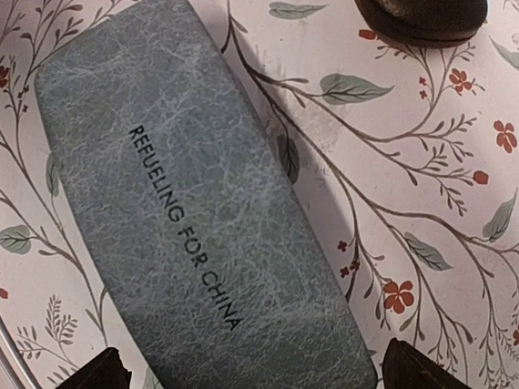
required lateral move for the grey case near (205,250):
left
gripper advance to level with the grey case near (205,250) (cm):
1
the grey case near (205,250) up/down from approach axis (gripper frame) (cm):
4 up
